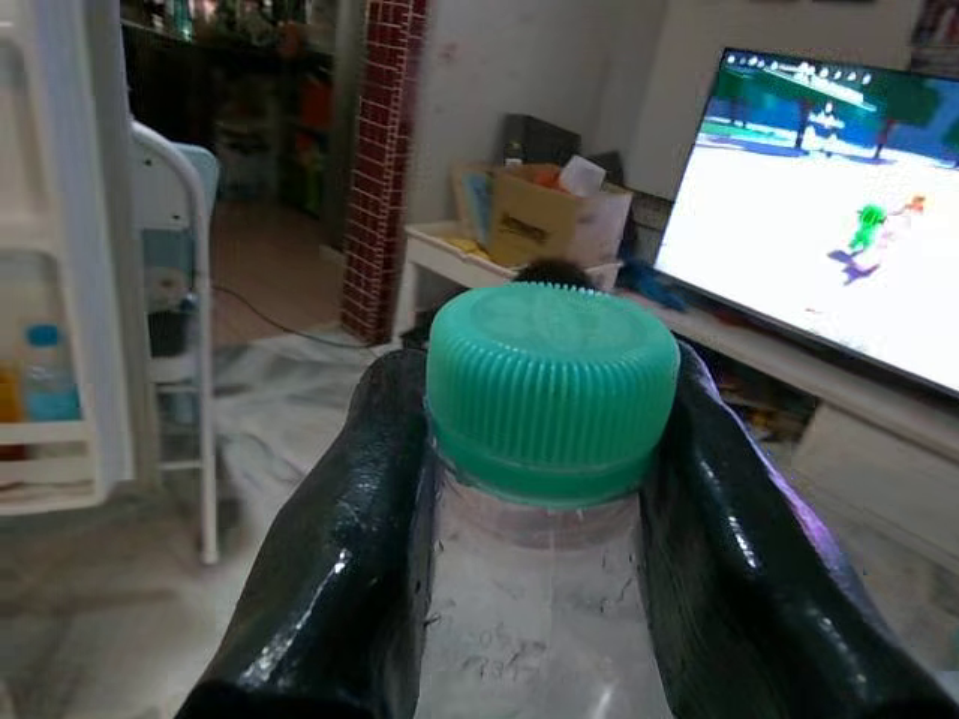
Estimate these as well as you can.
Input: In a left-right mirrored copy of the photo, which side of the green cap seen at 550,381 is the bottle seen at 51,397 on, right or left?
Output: Right.
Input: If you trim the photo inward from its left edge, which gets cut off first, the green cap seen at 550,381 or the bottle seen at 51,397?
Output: The bottle.
